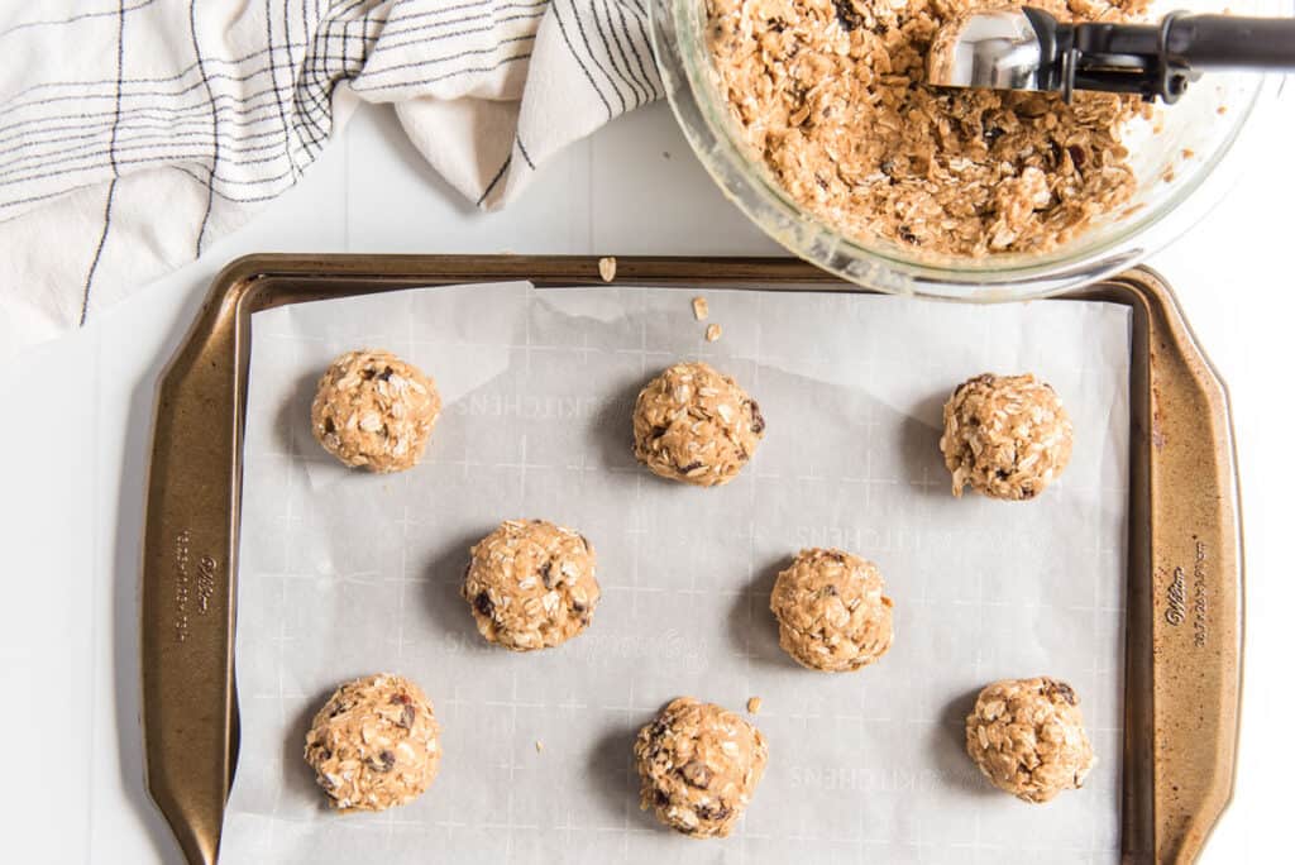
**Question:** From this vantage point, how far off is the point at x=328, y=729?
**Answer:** about 60.8 cm

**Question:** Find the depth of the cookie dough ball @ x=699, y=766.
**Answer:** about 60.0 cm

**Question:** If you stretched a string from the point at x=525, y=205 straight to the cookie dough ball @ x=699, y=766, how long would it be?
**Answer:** about 22.3 cm

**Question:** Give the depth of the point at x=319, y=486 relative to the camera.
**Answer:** about 63.2 cm

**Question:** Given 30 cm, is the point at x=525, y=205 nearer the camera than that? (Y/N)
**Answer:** N

